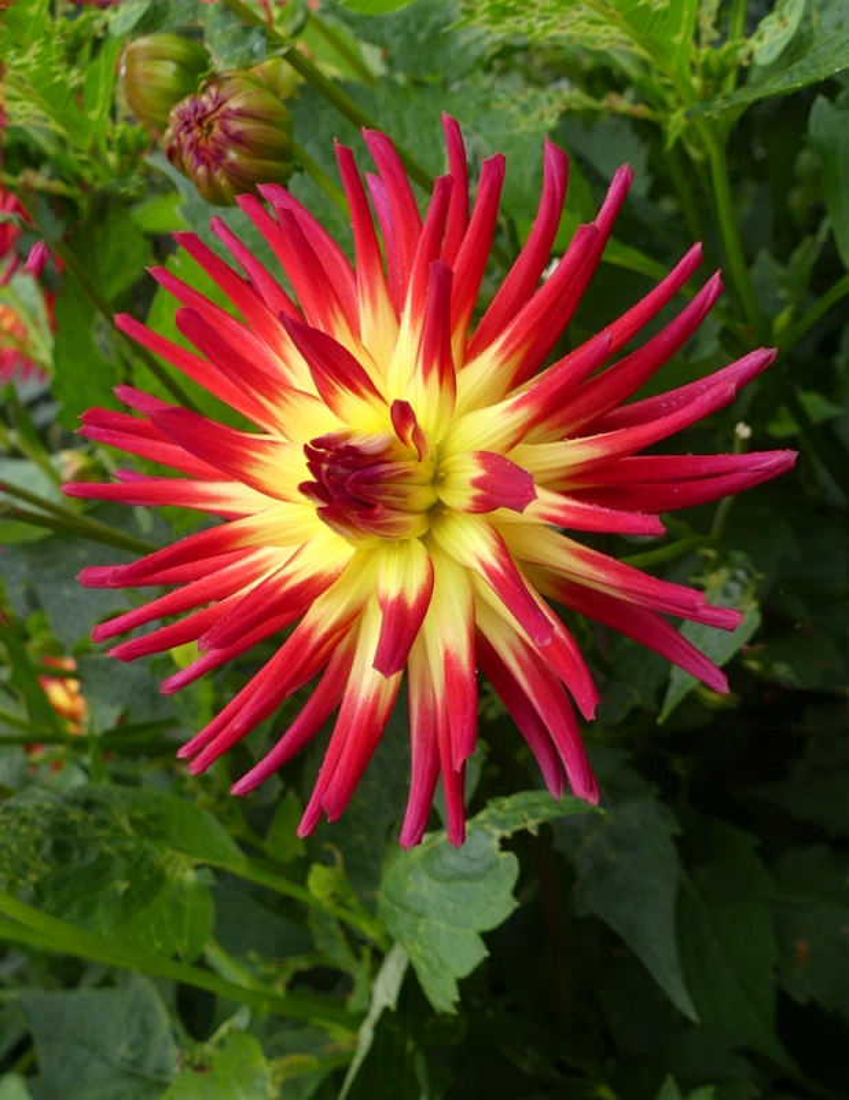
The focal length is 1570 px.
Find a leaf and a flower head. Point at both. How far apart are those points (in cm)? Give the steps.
Leaf: at (631, 871), depth ≈ 36.1 cm
Flower head: at (412, 481), depth ≈ 27.3 cm
Difference in the image plane ≈ 9.9 cm
Depth difference = 36.1 - 27.3 = 8.8 cm
Distance = √(difference in the image plane² + depth difference²) = √(9.9² + 8.8²) = 13.2 cm
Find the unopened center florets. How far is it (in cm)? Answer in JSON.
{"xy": [370, 484], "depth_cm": 26.6}
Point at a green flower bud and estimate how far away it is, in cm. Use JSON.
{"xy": [230, 138], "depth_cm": 31.8}
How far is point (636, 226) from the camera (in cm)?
40.8
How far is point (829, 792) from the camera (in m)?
0.394
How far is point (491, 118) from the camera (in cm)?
36.1
